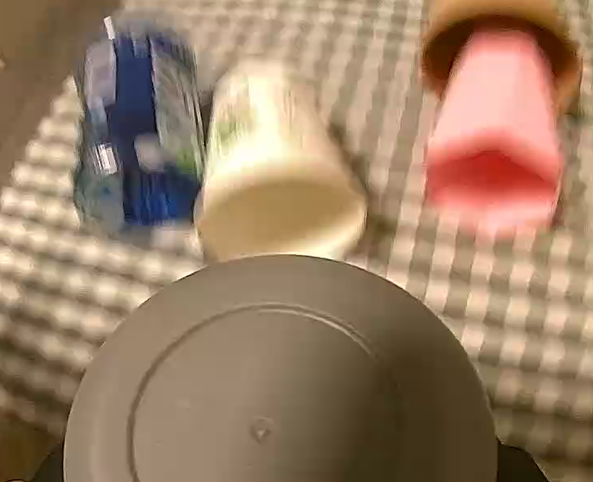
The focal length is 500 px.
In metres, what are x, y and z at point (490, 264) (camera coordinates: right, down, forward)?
(0.095, 0.011, 0.229)

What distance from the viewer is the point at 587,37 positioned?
294mm

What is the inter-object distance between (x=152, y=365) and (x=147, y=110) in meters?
0.164

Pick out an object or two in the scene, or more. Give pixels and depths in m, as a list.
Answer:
- checked table (552, 303): 0.216 m
- grey cup (281, 457): 0.067 m

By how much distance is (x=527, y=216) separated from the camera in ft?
0.733

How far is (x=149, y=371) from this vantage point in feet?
0.253

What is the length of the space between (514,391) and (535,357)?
1.9 centimetres

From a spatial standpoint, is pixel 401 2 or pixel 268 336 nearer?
pixel 268 336

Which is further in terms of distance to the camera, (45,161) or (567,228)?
(45,161)

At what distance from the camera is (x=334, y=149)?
212 mm

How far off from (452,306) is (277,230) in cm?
8.8

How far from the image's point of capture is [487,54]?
0.224 metres

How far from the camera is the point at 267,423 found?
2.75 inches

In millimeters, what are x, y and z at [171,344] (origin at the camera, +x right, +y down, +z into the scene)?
(-21, 17, 80)

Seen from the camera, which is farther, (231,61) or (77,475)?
(231,61)

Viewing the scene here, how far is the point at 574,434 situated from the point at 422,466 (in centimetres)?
17.0

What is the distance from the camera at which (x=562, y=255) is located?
0.225 metres

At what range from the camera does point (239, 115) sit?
21.2cm
